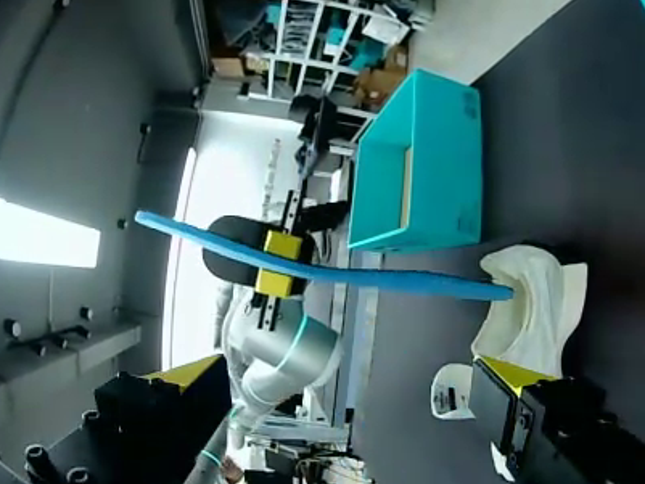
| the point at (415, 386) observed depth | 0.68 meters. |
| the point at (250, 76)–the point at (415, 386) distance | 5.32 meters. |
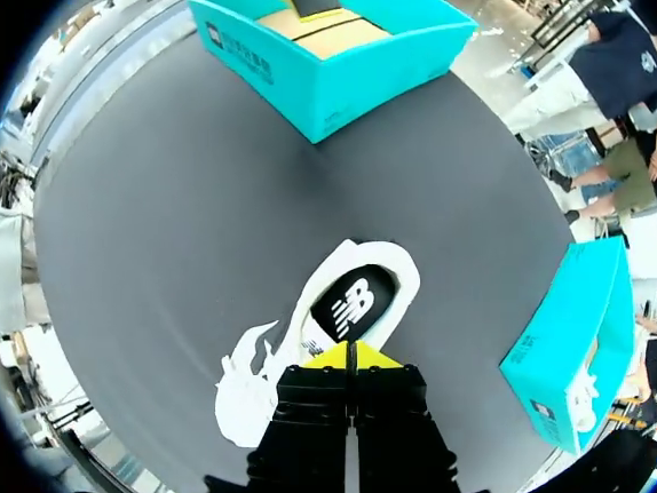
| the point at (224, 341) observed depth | 0.26 meters. |
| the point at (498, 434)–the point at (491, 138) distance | 0.54 meters. |
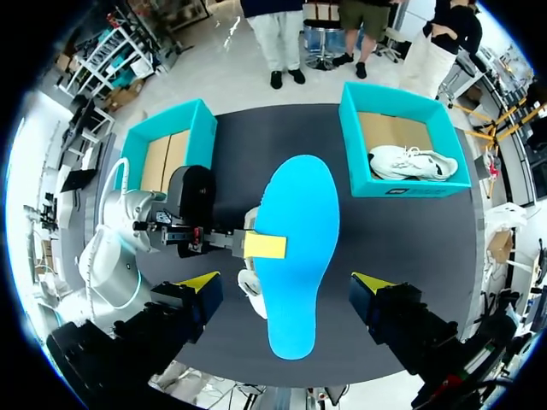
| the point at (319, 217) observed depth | 0.18 meters. |
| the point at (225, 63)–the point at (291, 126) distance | 2.08 meters. |
